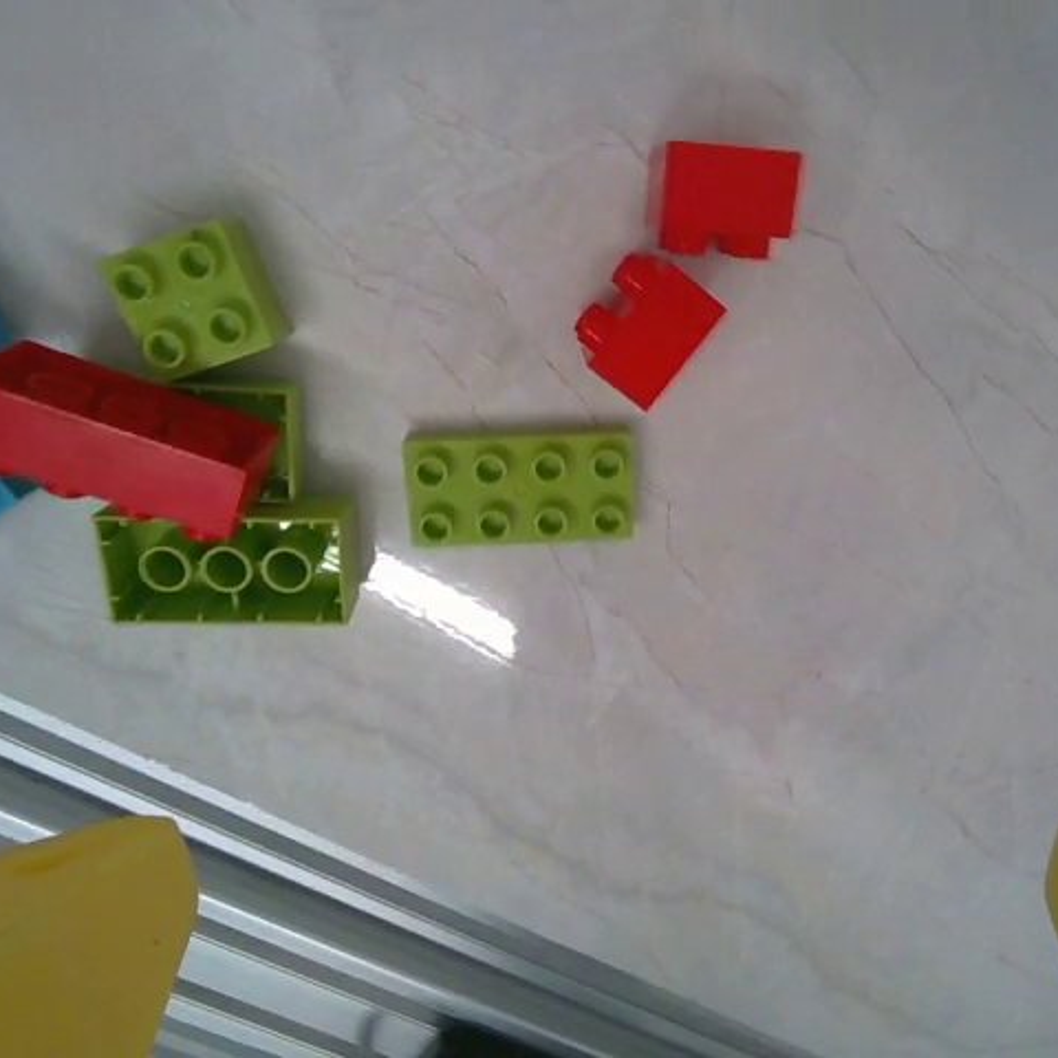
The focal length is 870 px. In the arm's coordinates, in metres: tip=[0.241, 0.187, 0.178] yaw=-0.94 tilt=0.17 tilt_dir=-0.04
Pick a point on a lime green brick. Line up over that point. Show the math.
Lime green brick: at (195, 292)
Going straight down, the gripper lands at: (551, 480)
Error right in the picture ≈ -0.085 m
Error up in the picture ≈ 0.053 m
Picture right, in the arm's axes = (cos(yaw), sin(yaw)) = (cos(-0.94), sin(-0.94)) = (0.590, -0.808)
Picture up, in the arm's axes = (-sin(yaw), cos(yaw)) = (0.808, 0.590)
Move = error right * picture right + error up * picture up = -0.085 * (0.590, -0.808) + 0.053 * (0.808, 0.590) = (-0.007, 0.100) m
New position = tip + move = (0.241, 0.187) + (-0.007, 0.100) = (0.234, 0.287) m
Length of the move = sqrt((-0.007)^2 + 0.100^2) = 0.100 m
Lined up before the move (within 0.02 m)? 0.100 >= 0.02, so no
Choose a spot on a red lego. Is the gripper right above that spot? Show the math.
Red lego: at (36, 413)
Going straight down, the gripper lands at: (551, 480)
Error right in the picture ≈ -0.115 m
Error up in the picture ≈ 0.029 m
Picture right, in the arm's axes = (cos(yaw), sin(yaw)) = (cos(-0.94), sin(-0.94)) = (0.590, -0.808)
Picture up, in the arm's axes = (-sin(yaw), cos(yaw)) = (0.808, 0.590)
Move = error right * picture right + error up * picture up = -0.115 * (0.590, -0.808) + 0.029 * (0.808, 0.590) = (-0.044, 0.110) m
New position = tip + move = (0.241, 0.187) + (-0.044, 0.110) = (0.197, 0.297) m
Length of the move = sqrt((-0.044)^2 + 0.110^2) = 0.118 m
Lined up (within 0.02 m)? 0.118 >= 0.02, so no
